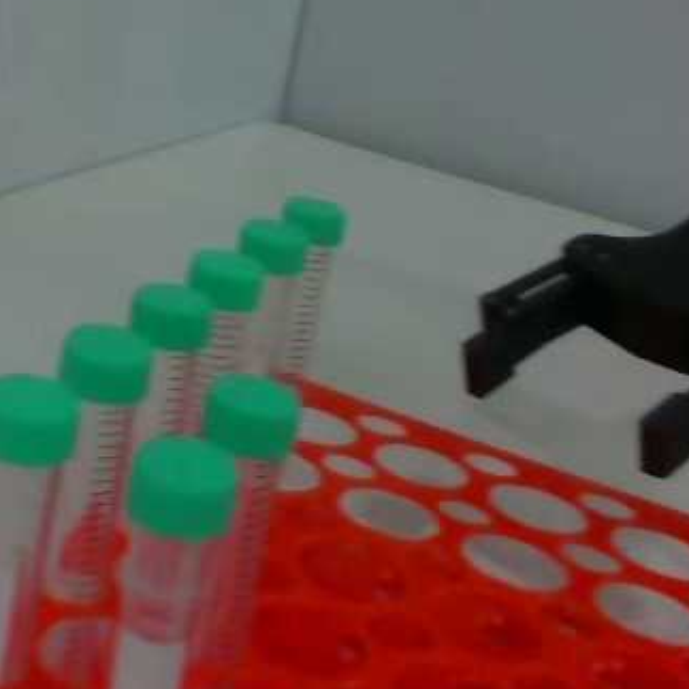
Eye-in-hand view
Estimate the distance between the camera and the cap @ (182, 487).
24 cm
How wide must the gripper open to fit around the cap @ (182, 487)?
2 cm
